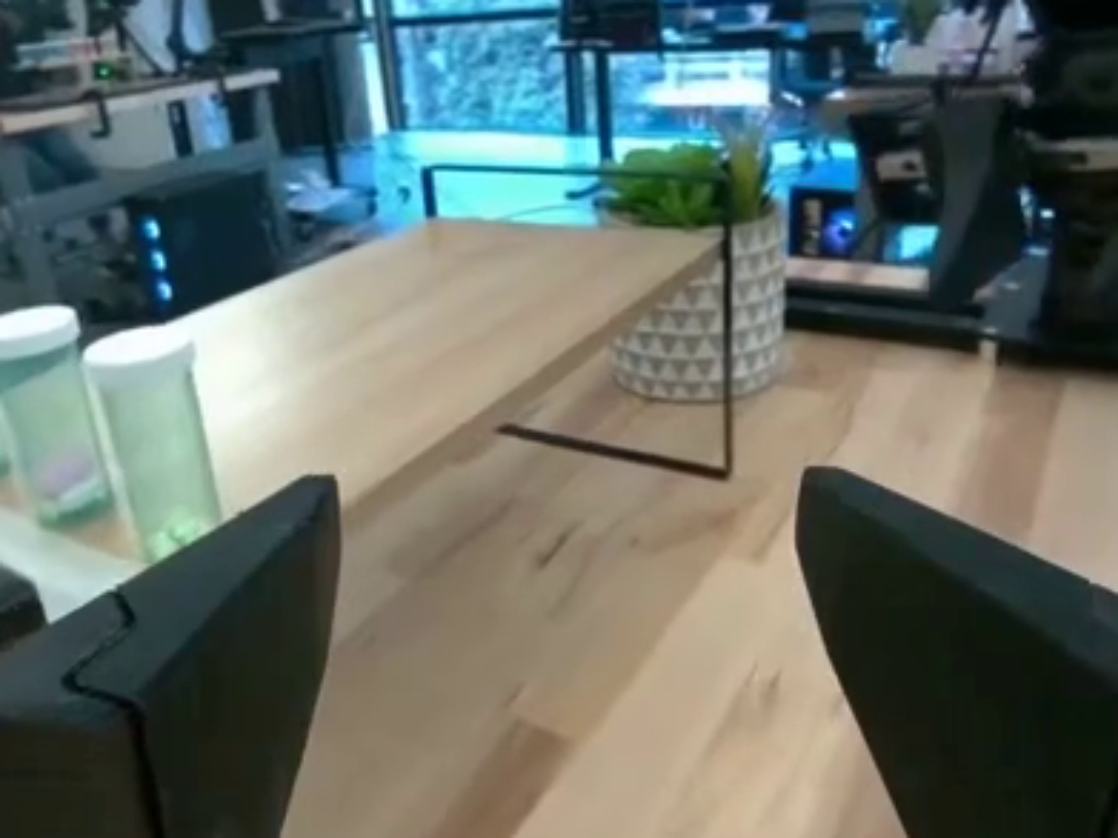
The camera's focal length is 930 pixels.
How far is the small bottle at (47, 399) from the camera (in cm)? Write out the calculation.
Real size: about 6.5 cm
Endpoints: (20, 309), (85, 520)
Size in pixels = sqrt((85 - 20)^2 + (520 - 309)^2) = 221 px
Depth = focal length * real size / size in pixels = 930 * 6.5 / 221 = 27.4 cm
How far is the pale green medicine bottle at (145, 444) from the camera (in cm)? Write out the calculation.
Real size: about 2.4 cm
Endpoints: (113, 453), (204, 429)
Size in pixels = sqrt((204 - 113)^2 + (453 - 429)^2) = 94 px
Depth = focal length * real size / size in pixels = 930 * 2.4 / 94 = 23.7 cm
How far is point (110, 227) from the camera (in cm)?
348.8
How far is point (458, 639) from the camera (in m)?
0.440
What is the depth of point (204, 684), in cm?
6.9
